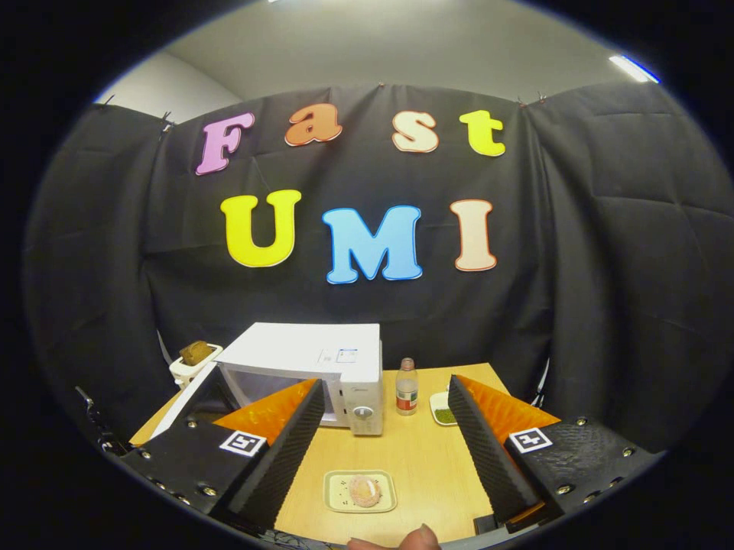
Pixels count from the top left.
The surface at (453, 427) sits 500 mm from the camera.
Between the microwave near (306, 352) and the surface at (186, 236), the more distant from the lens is the surface at (186, 236).
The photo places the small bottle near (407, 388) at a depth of 549 mm.
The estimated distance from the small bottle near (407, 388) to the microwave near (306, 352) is 270 mm.
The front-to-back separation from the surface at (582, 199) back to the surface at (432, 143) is 235 mm.
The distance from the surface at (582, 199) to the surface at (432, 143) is 622 mm.
